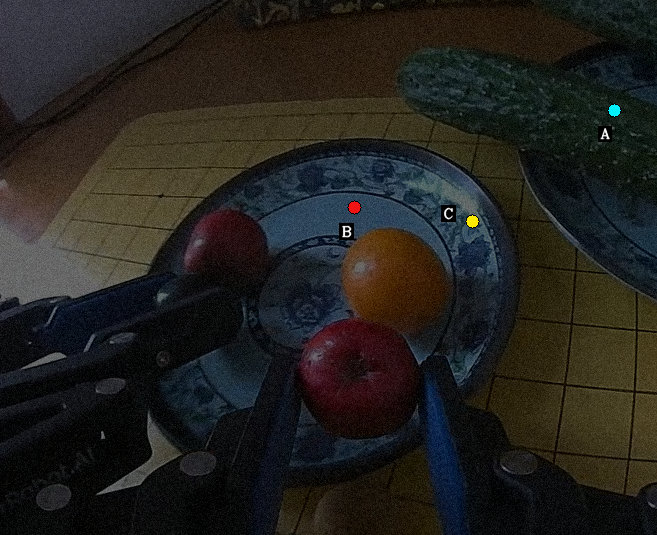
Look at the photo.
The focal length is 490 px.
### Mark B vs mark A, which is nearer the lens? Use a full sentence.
Out of mark B and mark A, closest to the camera is mark A.

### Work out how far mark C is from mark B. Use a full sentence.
The vector from mark C to mark B has a length of 5.3 cm.

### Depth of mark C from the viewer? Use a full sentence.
The range from the camera to mark C is 17.4 cm.

